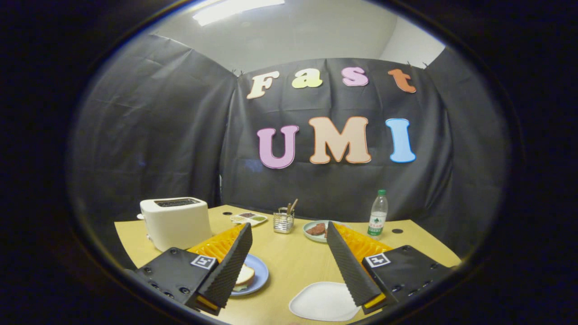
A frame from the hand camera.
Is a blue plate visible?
Yes
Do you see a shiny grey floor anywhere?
No
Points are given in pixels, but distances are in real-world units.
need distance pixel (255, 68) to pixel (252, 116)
0.658 meters
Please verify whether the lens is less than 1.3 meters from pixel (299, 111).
Yes
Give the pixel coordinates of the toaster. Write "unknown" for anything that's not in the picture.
(175, 222)
